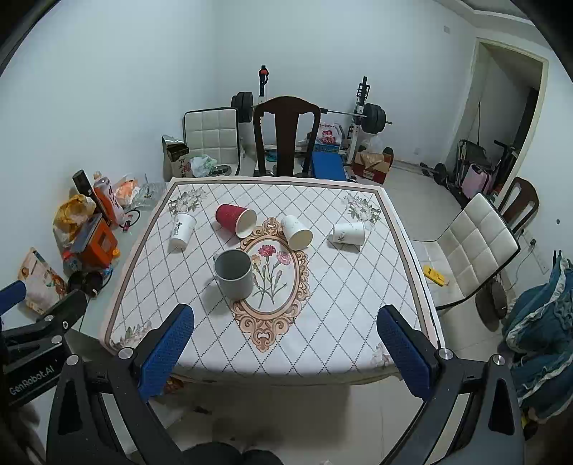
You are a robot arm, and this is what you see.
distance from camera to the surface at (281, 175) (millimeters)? About 1491 mm
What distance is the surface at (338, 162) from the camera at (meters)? About 2.000 m
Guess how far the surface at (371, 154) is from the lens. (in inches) About 82.5 in
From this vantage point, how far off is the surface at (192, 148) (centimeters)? About 144.9 cm
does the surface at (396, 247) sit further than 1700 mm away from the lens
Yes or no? No
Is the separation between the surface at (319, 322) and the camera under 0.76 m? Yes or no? Yes
